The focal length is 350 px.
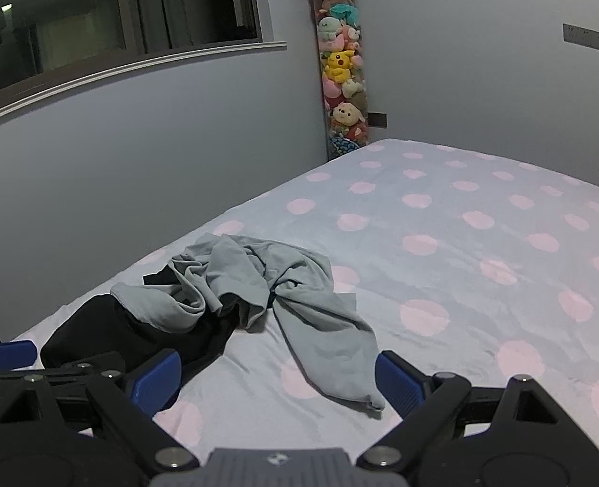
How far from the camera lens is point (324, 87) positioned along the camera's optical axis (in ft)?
6.683

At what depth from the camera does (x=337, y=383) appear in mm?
369

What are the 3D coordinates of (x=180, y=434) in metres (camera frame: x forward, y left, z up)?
(0.337, 0.134, -0.213)

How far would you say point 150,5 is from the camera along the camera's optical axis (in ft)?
4.217

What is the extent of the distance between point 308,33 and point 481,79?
103.4cm

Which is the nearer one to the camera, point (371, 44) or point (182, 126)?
point (182, 126)

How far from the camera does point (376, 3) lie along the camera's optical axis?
1.667 metres

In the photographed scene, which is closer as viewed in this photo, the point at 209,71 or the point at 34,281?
the point at 34,281

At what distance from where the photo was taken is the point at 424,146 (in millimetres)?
1162

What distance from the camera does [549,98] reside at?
1.282 m

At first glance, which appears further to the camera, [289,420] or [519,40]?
[519,40]

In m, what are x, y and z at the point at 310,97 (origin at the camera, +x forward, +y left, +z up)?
(2.031, -0.070, 0.899)

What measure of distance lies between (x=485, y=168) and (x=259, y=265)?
77.4 cm

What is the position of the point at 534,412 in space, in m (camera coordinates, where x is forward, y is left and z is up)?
(0.070, -0.063, -0.043)

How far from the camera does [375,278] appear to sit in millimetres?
538

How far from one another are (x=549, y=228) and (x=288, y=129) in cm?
161.3

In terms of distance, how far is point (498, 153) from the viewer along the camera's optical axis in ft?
5.308

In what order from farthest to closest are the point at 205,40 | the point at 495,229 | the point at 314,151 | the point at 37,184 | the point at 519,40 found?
the point at 314,151
the point at 205,40
the point at 519,40
the point at 37,184
the point at 495,229

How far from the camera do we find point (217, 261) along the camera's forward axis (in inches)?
20.06

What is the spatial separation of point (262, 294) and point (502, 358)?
1.084ft

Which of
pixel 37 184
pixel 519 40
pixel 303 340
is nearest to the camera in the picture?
pixel 303 340

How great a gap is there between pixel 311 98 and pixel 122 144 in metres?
1.202

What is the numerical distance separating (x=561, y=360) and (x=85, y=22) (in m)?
1.790
